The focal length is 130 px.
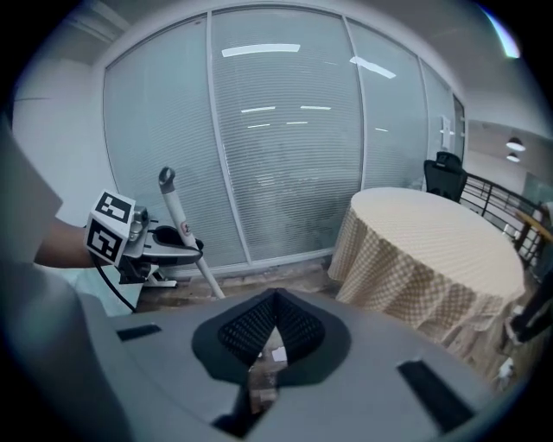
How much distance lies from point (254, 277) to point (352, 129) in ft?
5.01

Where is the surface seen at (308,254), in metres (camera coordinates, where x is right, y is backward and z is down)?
(0.313, -1.313, 0.318)

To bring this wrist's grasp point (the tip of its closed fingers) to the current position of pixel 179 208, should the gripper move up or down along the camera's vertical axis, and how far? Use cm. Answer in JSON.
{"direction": "up", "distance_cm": 7.7}

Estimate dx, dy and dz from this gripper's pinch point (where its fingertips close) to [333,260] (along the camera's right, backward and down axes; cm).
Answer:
(34.3, -62.5, 16.7)

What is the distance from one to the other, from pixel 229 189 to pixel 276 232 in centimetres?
52.7

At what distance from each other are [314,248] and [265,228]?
55.8cm

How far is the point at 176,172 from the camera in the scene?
2.603 feet

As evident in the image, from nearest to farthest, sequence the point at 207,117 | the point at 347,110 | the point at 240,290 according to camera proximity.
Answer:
the point at 207,117 → the point at 347,110 → the point at 240,290

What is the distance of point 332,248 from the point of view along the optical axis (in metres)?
1.33

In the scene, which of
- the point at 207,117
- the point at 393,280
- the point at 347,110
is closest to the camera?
the point at 393,280

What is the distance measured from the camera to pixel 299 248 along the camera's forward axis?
1.27 metres

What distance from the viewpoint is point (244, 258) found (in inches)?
48.72

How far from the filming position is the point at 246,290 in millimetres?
1059

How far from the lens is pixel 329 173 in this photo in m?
0.96

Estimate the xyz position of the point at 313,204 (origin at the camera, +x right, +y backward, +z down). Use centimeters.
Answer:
(29.6, -106.3, -16.1)

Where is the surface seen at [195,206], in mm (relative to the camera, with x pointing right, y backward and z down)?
(-650, -936, -133)

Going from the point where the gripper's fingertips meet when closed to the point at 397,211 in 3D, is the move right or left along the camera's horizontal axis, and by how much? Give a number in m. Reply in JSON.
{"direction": "right", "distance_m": 0.550}

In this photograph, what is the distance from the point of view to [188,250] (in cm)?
20.0

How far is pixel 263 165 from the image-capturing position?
0.87 m

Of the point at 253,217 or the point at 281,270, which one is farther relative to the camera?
the point at 281,270

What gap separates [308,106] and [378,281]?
3.528ft

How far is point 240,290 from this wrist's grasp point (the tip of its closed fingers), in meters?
1.14

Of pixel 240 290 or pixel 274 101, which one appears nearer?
pixel 274 101

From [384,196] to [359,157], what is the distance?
0.47 meters

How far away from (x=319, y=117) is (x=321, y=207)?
70.2 cm

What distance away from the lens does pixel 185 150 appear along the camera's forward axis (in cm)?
73.9

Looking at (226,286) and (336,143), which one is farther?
(226,286)
